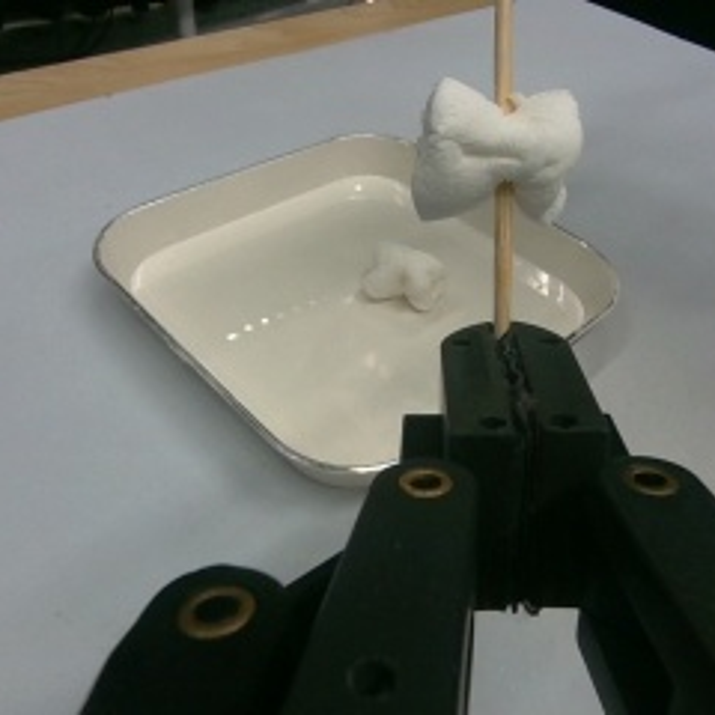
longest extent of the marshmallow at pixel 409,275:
2.8 cm.
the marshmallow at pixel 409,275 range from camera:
24.4 cm.
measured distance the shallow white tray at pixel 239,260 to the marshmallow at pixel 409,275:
6.7 cm.
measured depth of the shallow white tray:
25.1 cm.
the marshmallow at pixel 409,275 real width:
2.0 cm.
